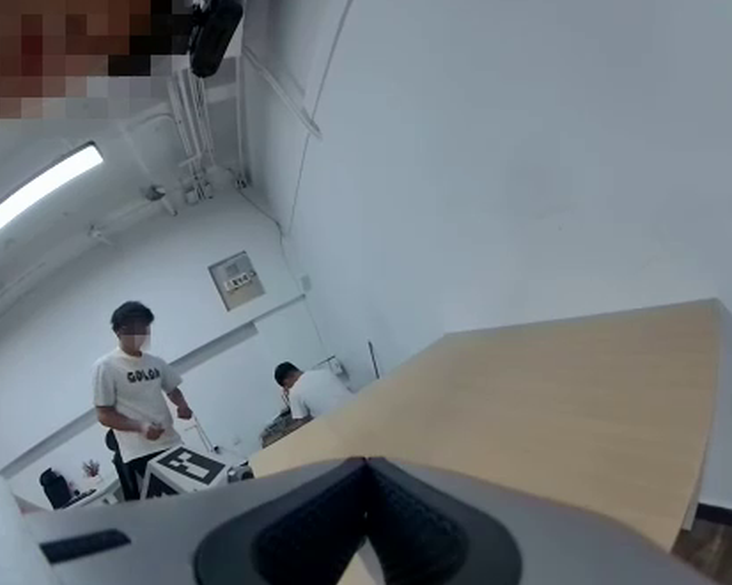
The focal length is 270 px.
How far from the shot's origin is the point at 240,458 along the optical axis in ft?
7.826

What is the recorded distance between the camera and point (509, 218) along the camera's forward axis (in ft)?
2.369

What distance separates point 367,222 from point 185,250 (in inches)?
86.76

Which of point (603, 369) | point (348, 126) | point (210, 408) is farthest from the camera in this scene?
point (210, 408)

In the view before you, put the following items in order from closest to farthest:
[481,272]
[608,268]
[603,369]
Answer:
[603,369]
[608,268]
[481,272]

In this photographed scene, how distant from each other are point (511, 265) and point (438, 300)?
42.2 centimetres

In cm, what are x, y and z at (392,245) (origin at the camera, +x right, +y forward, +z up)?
(12.6, 127.7, 22.4)

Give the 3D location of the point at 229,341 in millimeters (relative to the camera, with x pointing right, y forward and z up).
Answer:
(-1425, 2573, -478)

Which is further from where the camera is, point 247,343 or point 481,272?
point 247,343

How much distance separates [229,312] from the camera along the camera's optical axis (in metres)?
2.581

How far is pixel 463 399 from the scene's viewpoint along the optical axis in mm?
557

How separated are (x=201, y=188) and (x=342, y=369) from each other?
8.040 feet

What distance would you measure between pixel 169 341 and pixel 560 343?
3.058 metres

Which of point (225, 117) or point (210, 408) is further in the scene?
point (210, 408)

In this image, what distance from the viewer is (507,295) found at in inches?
32.88

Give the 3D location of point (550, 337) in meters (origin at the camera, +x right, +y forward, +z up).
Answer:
(0.486, 0.620, -0.105)

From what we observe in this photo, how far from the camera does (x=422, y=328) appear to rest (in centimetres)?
136.7

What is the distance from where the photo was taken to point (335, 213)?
161.3 cm

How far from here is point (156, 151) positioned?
193.1 cm

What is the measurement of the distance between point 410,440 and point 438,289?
75.1 centimetres

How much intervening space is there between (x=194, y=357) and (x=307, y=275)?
1.458m

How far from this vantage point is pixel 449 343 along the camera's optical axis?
102.6 centimetres

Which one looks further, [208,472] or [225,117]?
[225,117]
